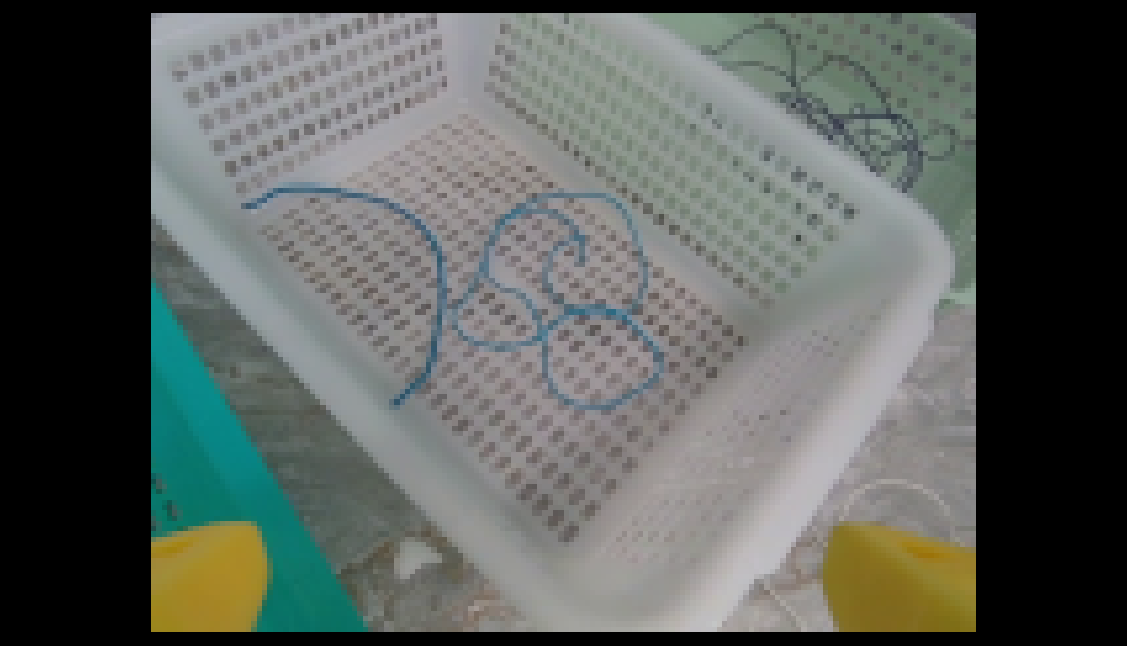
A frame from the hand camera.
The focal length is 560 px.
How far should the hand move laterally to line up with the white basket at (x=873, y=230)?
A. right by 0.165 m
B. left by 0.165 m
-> A
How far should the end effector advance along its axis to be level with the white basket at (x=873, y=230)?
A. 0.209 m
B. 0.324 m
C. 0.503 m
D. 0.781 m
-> A
